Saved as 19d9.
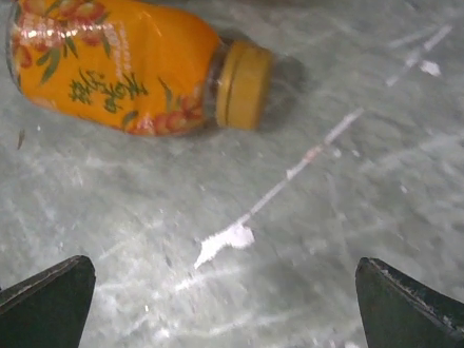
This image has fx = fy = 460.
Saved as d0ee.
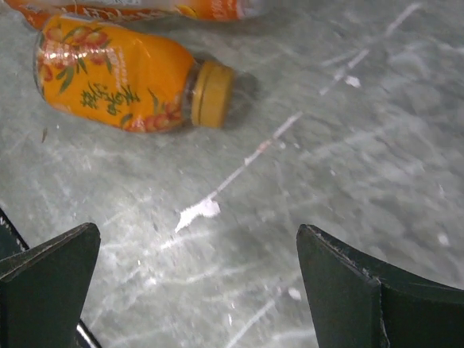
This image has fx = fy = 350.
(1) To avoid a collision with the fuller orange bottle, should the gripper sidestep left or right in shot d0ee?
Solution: right
